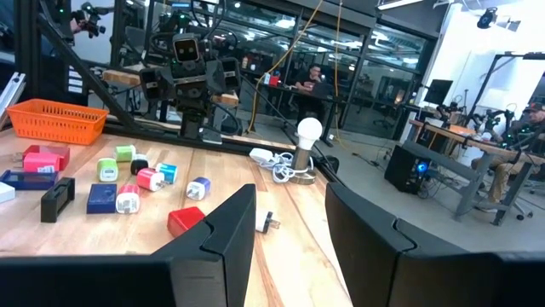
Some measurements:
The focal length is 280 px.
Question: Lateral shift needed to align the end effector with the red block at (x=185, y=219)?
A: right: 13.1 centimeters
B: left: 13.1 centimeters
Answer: B

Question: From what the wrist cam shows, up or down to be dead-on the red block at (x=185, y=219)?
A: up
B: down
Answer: B

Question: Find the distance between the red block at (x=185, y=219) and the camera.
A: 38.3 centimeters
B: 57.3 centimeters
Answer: A

